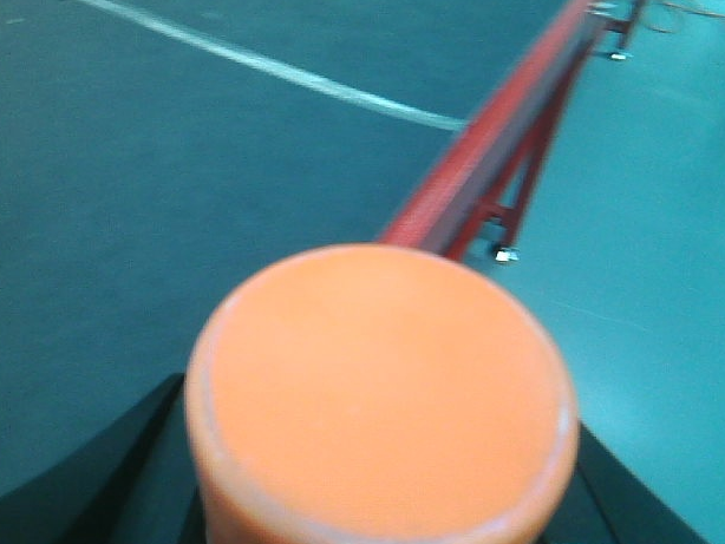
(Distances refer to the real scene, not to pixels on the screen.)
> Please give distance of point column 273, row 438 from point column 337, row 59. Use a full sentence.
As the crow flies, point column 273, row 438 to point column 337, row 59 is 72.5 cm.
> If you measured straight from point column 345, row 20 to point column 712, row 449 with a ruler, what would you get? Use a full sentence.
The distance of point column 345, row 20 from point column 712, row 449 is about 153.2 cm.
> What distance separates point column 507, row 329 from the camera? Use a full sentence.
In this image, the depth of point column 507, row 329 is roughly 8.8 cm.
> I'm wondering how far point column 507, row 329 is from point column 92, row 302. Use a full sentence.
Going straight from point column 92, row 302 to point column 507, row 329 covers 41.4 cm.
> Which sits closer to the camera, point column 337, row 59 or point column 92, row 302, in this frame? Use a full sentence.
Between point column 337, row 59 and point column 92, row 302, the one closer to the camera is point column 92, row 302.
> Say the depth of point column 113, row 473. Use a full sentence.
The distance from the camera to point column 113, row 473 is 8.2 cm.
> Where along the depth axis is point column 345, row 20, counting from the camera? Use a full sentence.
Point column 345, row 20 lies at roughly 78.6 cm from the camera.
